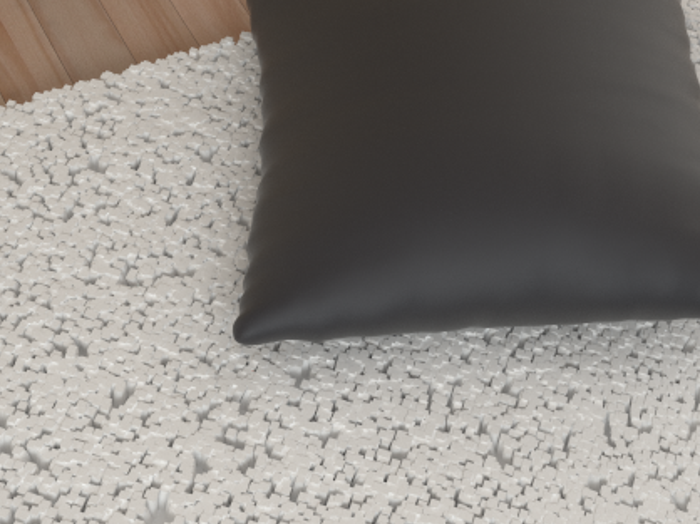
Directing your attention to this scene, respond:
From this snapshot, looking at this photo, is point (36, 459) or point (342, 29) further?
point (342, 29)

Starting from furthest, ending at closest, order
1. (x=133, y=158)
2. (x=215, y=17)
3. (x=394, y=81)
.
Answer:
(x=215, y=17)
(x=133, y=158)
(x=394, y=81)

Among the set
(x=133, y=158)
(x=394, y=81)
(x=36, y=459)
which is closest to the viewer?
(x=36, y=459)

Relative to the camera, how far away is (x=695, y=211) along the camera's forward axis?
5.13ft

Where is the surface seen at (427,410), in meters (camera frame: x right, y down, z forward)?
(0.08, 0.15, 1.57)

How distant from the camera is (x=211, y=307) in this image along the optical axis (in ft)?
5.39

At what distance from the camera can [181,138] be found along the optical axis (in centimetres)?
179

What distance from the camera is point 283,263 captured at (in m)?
1.55

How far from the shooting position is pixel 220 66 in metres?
1.88

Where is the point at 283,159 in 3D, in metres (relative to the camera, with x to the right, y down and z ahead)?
(-0.07, -0.11, 1.64)

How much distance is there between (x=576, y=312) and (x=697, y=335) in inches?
6.9

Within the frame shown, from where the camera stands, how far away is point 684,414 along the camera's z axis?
5.19 ft

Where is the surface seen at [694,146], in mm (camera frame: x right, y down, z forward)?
(384, -127, 1618)

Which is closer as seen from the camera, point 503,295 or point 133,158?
point 503,295

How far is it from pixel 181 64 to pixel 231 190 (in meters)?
0.22

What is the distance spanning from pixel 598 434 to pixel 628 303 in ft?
0.46

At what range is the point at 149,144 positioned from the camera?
5.85 feet

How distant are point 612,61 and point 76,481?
0.73 m

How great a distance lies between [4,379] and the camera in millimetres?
1569

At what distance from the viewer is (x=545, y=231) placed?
5.05 ft

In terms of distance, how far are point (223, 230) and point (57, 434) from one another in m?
0.31

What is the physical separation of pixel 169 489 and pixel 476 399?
33 cm
